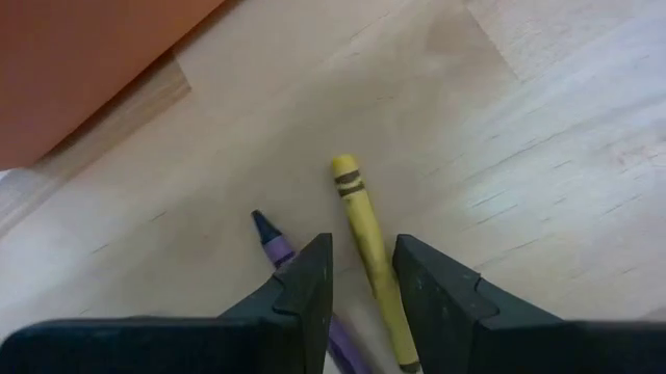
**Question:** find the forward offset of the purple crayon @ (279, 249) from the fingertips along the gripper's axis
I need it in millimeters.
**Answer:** 6 mm.

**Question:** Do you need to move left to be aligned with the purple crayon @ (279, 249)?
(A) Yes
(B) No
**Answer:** (A)

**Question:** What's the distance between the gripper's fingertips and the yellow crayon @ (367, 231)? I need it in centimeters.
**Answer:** 0.6 cm.

